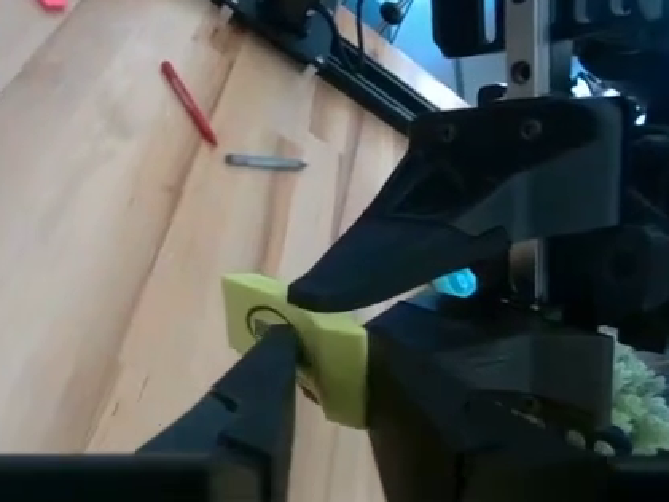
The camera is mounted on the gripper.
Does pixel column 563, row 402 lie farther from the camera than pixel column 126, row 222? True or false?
False
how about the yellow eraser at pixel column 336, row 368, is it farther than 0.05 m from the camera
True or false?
True
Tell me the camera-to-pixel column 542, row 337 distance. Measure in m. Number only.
0.138
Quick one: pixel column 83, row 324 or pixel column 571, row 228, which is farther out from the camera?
pixel column 83, row 324
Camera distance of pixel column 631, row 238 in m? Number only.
0.146
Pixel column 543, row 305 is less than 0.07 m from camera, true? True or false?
False
